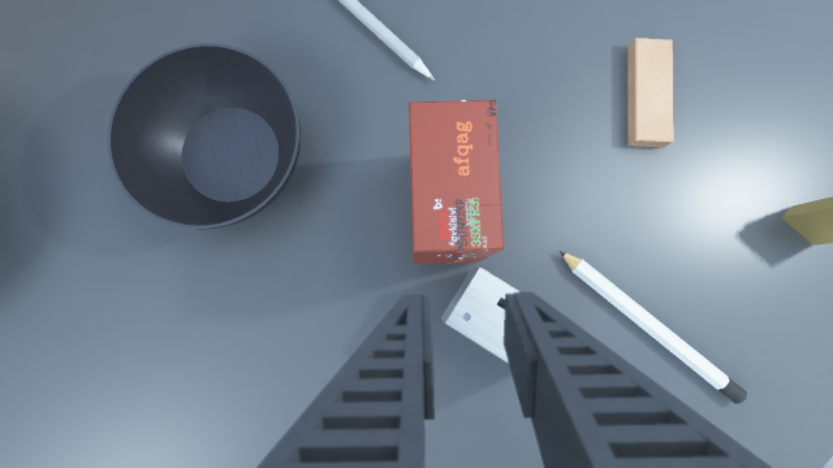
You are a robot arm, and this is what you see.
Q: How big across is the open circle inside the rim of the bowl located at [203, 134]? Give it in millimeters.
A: 112 mm
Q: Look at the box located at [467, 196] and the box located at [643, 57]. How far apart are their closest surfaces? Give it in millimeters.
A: 108 mm
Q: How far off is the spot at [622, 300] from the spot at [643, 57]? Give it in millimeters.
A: 167 mm
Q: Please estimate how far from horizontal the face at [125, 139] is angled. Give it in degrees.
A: 74°
